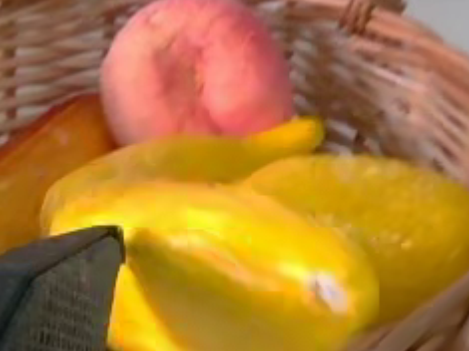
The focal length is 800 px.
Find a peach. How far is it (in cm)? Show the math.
Pixel: (198, 64)
Opposite edges: (101, 72), (282, 57)
Size in pixels = √((282 - 101)² + (72 - 57)²) = 182 px
True size ≈ 5.7 cm
Depth = focal length · true size / size in pixels = 800 · 5.7 / 182 = 25.1 cm
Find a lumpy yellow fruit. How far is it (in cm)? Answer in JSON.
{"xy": [420, 224], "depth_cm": 18.7}
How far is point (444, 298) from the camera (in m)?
0.15
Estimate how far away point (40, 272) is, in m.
0.08
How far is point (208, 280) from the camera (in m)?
0.13
